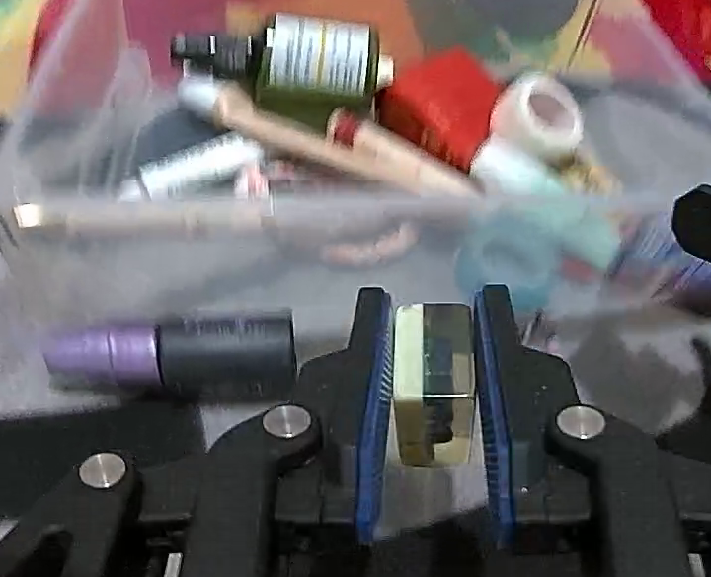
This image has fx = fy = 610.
- Can you measure the surface at x=424, y=331 to the surface at x=542, y=518? A rough figure will do.
- about 5 cm
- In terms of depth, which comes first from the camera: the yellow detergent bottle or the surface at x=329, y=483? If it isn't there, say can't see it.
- can't see it
- How far from the camera would you say the green bottle is? A rough figure will do. If it isn't there, say can't see it.
- about 24 cm
- Which object, the surface at x=259, y=529 or the surface at x=428, y=153, has more distance to the camera?
- the surface at x=428, y=153
- Could you tell me how far apart the red box at pixel x=451, y=108 and the surface at x=553, y=169 really are? A rough figure will do. If it isn't there, say can't see it.
- about 5 cm
